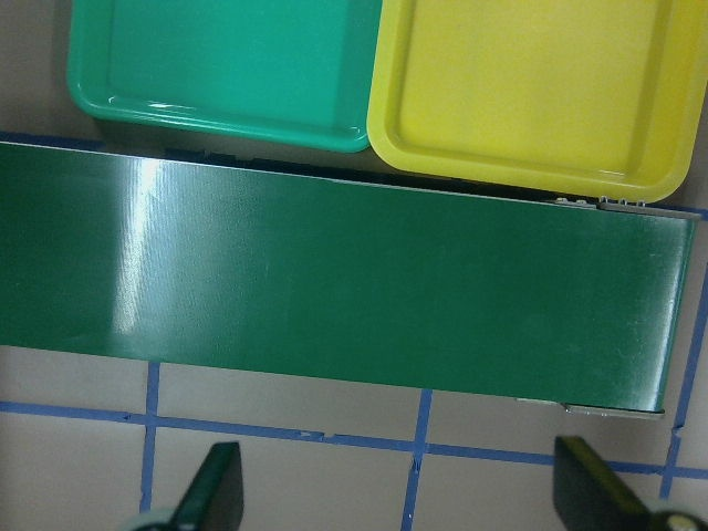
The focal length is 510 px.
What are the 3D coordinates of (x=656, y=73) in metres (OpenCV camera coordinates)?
(0.248, -0.159, 0.423)

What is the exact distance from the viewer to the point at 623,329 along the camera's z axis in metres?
0.39

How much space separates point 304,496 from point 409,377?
0.18 metres

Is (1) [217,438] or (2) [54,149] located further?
(1) [217,438]

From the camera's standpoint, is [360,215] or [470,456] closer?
[360,215]

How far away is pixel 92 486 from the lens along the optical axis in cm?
47.3

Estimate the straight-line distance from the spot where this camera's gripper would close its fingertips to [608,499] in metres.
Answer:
0.07

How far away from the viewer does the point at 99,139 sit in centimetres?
43.1

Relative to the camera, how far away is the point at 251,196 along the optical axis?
1.222ft

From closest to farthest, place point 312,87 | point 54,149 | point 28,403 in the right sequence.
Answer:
point 54,149 < point 312,87 < point 28,403

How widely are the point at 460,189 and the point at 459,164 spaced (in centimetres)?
3.3

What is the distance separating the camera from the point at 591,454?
13.1 centimetres

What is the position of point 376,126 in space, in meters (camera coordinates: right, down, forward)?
(0.016, -0.109, 0.403)

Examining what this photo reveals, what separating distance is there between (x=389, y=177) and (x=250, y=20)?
170 mm

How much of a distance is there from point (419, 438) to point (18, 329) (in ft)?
1.11

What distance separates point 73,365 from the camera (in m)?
0.46

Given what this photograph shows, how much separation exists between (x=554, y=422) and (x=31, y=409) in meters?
0.47

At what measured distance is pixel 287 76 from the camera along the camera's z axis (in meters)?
0.42

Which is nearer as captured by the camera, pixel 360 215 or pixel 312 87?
pixel 360 215

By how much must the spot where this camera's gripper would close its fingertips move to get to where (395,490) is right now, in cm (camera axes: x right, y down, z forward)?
(2.4, 15.1, 31.6)

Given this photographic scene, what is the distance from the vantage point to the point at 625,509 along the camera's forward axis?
10.9 centimetres

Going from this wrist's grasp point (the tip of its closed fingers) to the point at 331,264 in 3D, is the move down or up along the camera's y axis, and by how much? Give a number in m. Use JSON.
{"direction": "up", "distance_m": 0.058}

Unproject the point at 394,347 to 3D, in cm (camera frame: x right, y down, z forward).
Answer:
(2.9, 6.2, 38.9)

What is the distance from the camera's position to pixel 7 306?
0.38 m

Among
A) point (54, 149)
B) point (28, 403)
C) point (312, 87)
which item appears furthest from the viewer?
point (28, 403)

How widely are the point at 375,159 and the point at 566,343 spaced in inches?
8.31

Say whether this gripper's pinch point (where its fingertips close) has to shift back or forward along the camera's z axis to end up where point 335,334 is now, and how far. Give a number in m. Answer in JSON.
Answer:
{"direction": "forward", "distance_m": 0.227}
